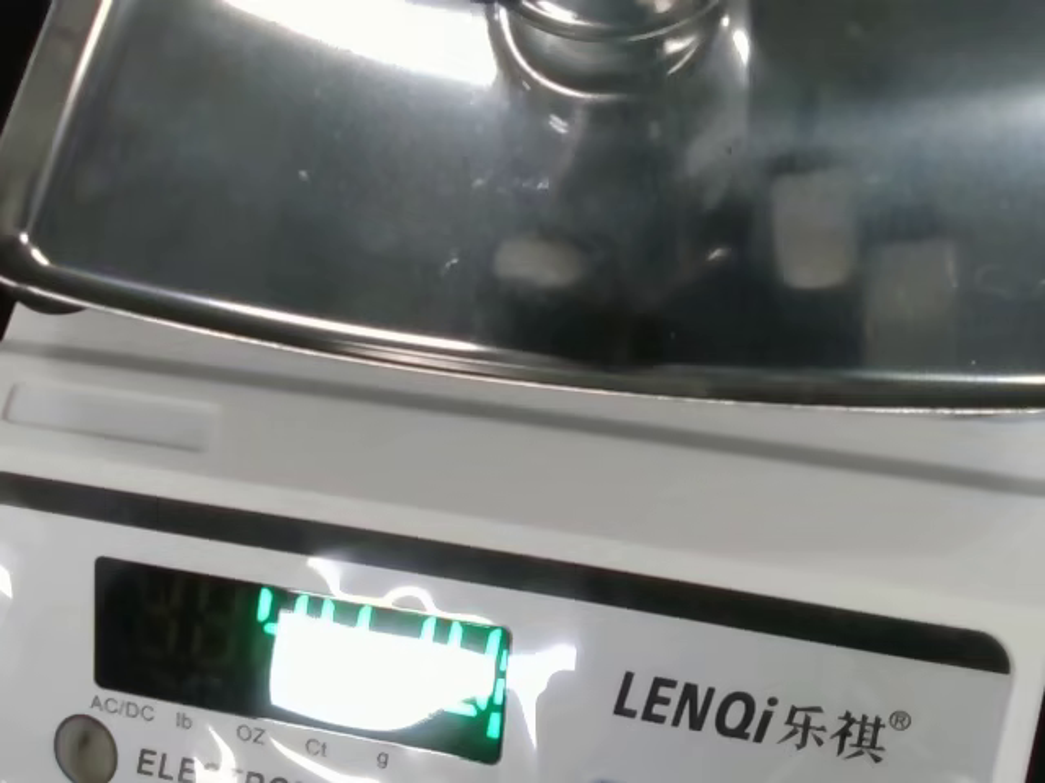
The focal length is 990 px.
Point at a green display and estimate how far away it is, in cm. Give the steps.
Location: (183, 637)
Opposite edges: (96, 618), (505, 697)
Span in pixels = sqrt((505 - 96)^2 + (697 - 618)^2) = 417 px
Real span ≈ 7.5 cm
Distance from the camera = focal length * real span / span in pixels = 990 * 7.5 / 417 = 17.8 cm
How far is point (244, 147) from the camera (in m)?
0.166
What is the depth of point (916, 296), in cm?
15.6
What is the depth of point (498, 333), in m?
0.156
